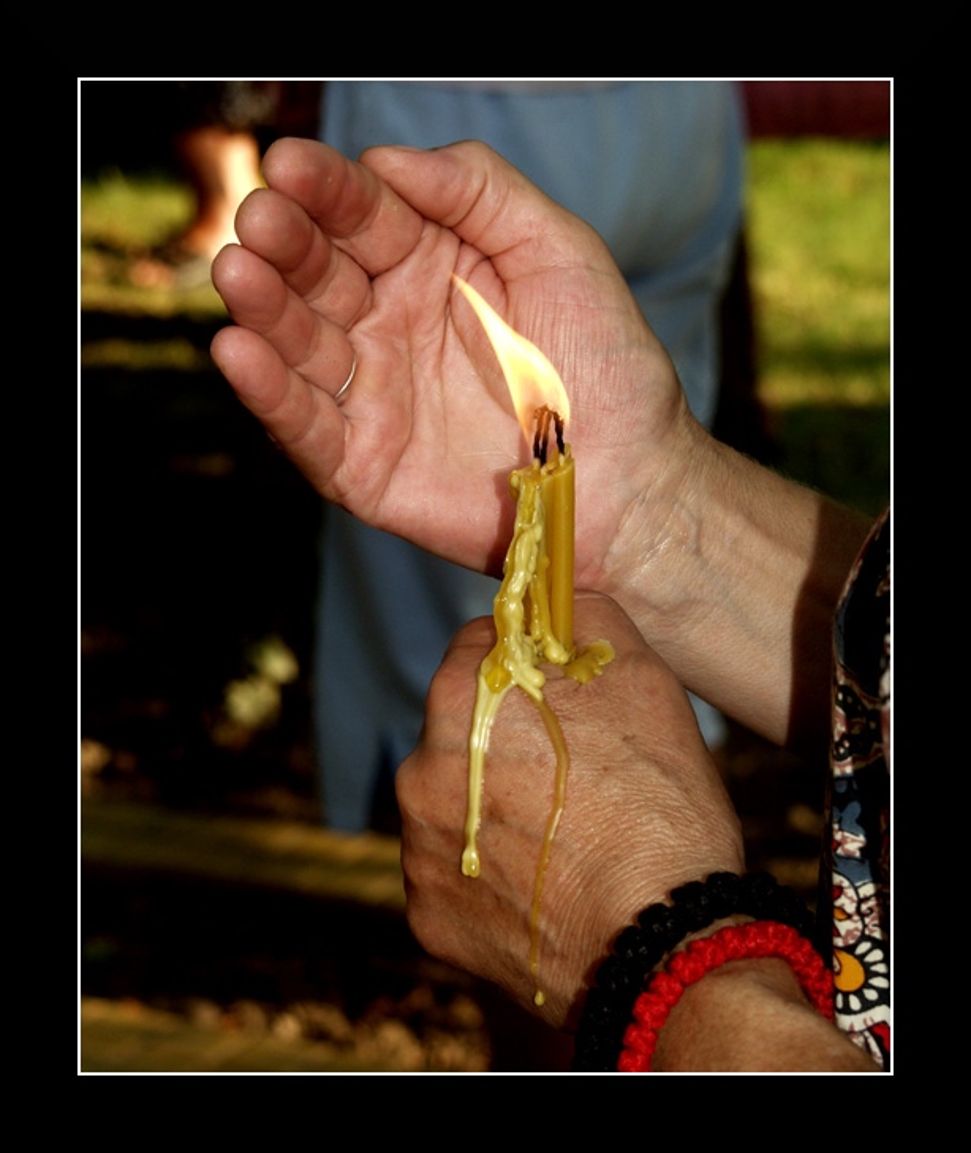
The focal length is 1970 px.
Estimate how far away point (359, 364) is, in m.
0.602
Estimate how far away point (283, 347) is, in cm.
57.8
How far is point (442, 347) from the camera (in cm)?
61.8
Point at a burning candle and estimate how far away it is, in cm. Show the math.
Location: (532, 587)
Endpoints: (532, 347), (538, 998)
Size in pixels = √((538 − 532)² + (998 − 347)²) = 651 px
True size ≈ 17.5 cm
Depth = focal length × true size / size in pixels = 1970 × 17.5 / 651 = 53.0 cm
